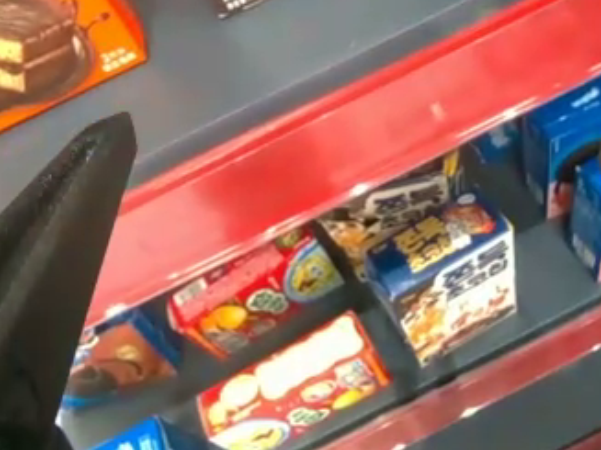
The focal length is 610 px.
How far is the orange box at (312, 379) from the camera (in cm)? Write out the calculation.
Real span ≈ 14.9 cm
Endpoints: (210, 437), (372, 346)
Span in the image = sqrt((372 - 210)^2 + (437 - 346)^2) = 186 px
Depth = focal length * real span / span in the image = 610 * 14.9 / 186 = 48.9 cm
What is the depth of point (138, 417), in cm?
57.3
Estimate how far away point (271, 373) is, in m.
0.49
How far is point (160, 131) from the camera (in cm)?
22.1
